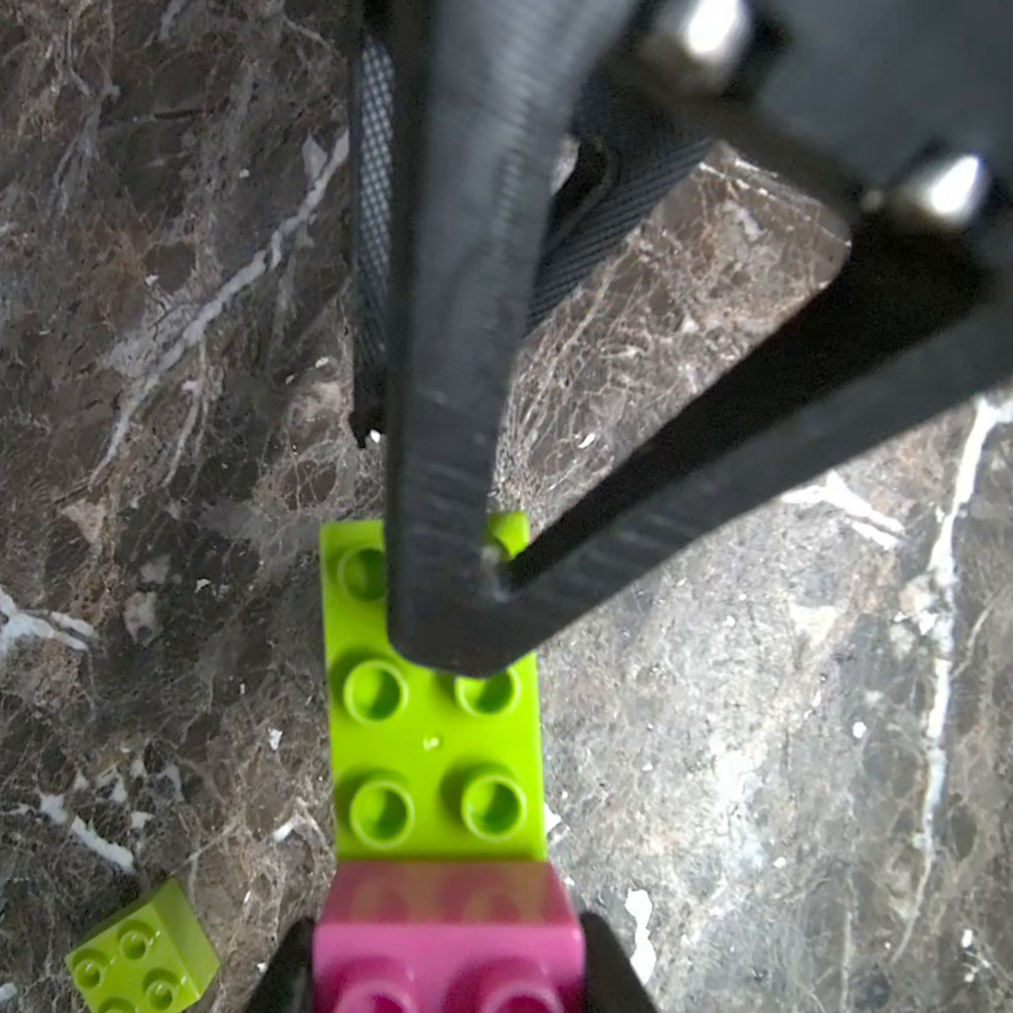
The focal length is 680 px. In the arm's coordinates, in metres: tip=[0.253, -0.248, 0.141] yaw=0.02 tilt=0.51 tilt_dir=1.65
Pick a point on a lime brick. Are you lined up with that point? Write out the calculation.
Lime brick: pixel (433, 737)
Where the gripper would land: (447, 744)
Offset right in the picture ≈ 0.000 m
Offset up in the picture ≈ 0.027 m
Picture right, in the arm's axes = (cos(yaw), sin(yaw)) = (cos(0.02), sin(0.02)) = (1.000, 0.020)
Picture up, in the arm's axes = (-sin(yaw), cos(yaw)) = (-0.020, 1.000)
Move = offset right · picture right + offset up · picture up = 0.000 · (1.000, 0.020) + 0.027 · (-0.020, 1.000) = (-0.001, 0.027) m
Goal = tip + move = (0.253, -0.248) + (-0.001, 0.027) = (0.252, -0.221) m
Length of the move = √((-0.001)² + 0.027²) = 0.027 m
Lined up (within 0.02 m)? 0.027 ≥ 0.02, so no
